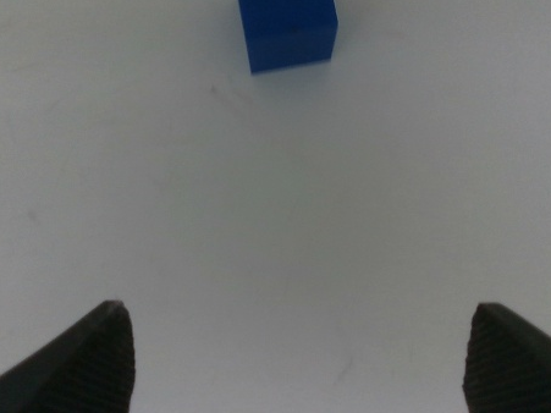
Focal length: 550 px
Input: How far forward must the end effector still travel before its fingertips draw even with the blue cube (inches)?
Output: ~8.7 in.
Input: Which way, up or down in its own camera frame, should the end effector shift to point directly at the blue cube?
Output: Up.
